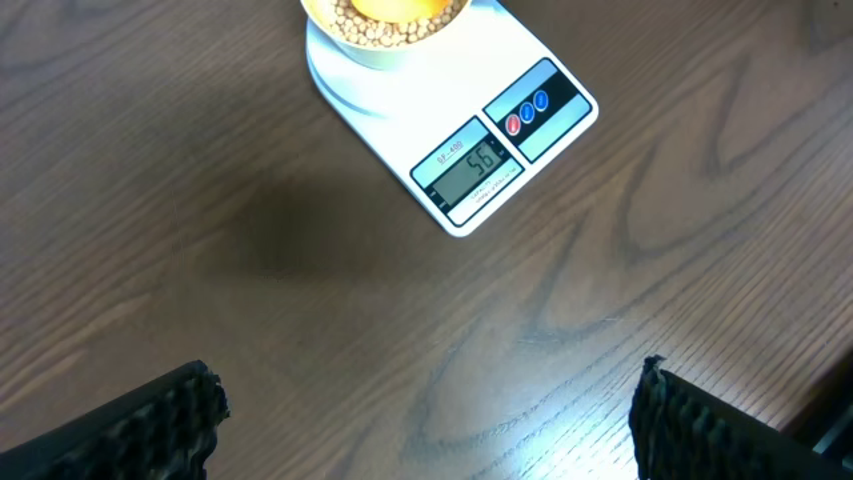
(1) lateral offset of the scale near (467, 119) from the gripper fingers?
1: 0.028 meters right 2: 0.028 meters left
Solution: 1: 0.028 meters right
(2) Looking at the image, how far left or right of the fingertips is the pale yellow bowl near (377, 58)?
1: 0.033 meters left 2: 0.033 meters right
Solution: 1: 0.033 meters left
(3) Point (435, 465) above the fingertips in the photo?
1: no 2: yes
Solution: 1: no
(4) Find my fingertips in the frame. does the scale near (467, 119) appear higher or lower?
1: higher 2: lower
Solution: 1: higher
